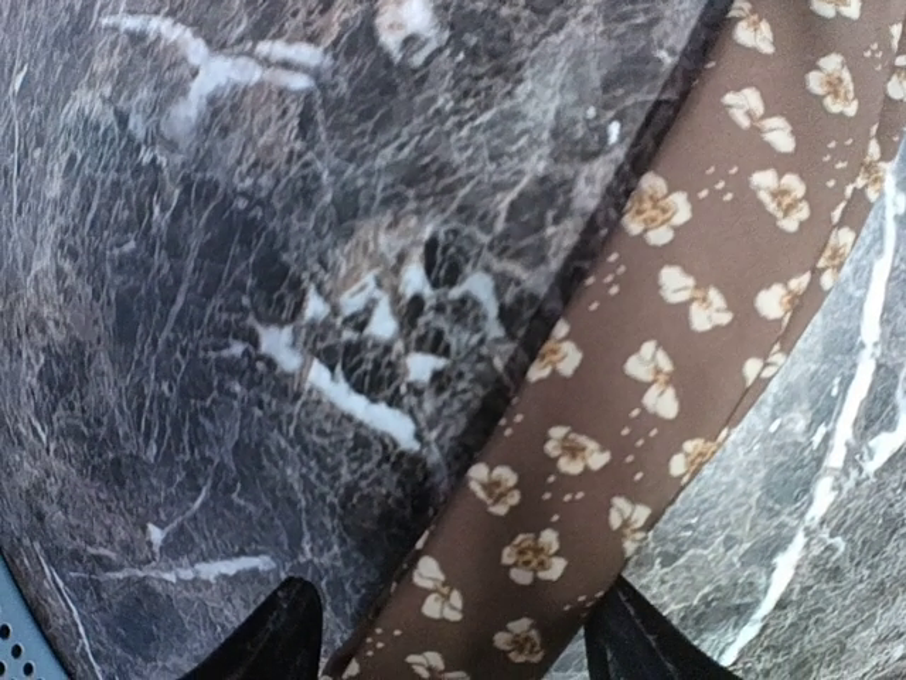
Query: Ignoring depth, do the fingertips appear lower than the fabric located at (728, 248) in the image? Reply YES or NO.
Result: YES.
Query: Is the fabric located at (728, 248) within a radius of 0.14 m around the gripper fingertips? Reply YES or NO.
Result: YES.
